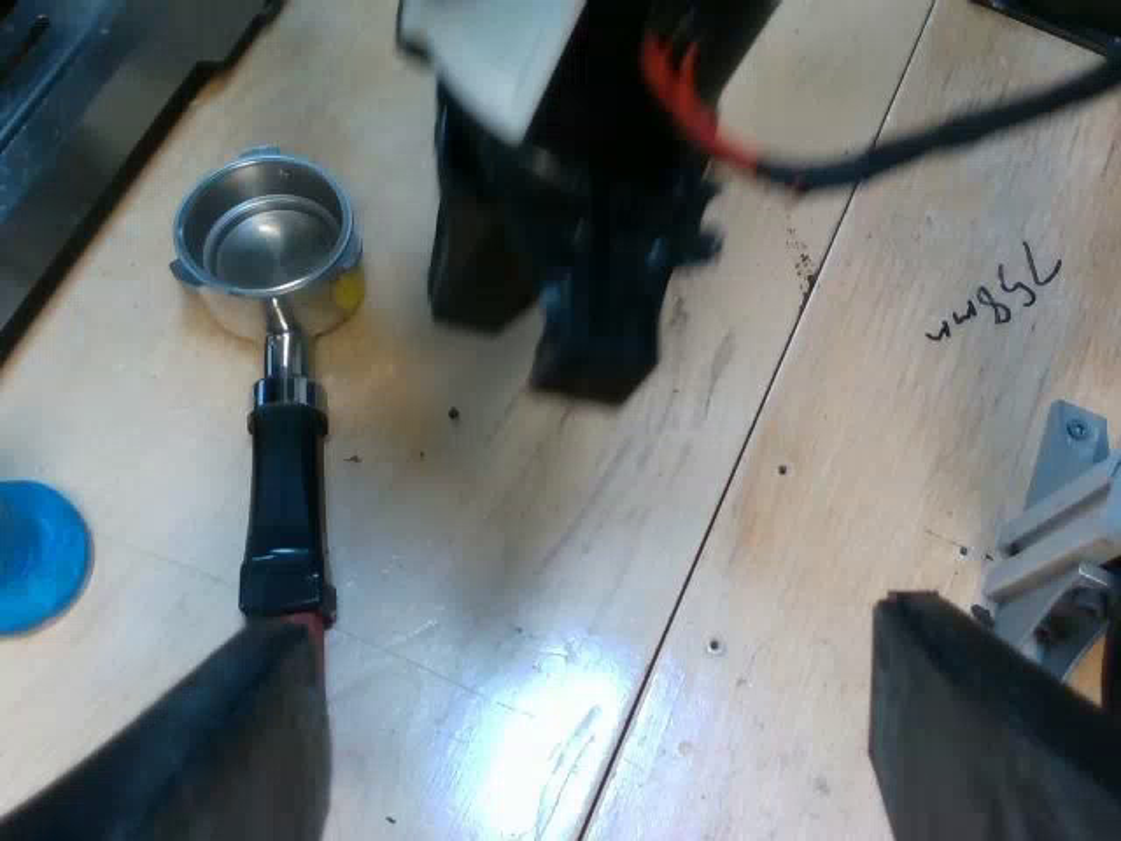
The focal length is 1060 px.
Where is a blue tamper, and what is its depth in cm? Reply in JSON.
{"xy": [35, 552], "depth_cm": 33.1}
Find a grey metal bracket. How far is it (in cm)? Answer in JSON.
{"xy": [1060, 526], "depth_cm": 33.8}
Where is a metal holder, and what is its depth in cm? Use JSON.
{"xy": [272, 235], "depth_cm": 37.9}
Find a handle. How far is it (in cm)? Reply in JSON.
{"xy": [286, 508], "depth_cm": 33.5}
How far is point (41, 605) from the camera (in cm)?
33.1
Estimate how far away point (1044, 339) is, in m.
0.413
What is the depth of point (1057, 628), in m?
0.335
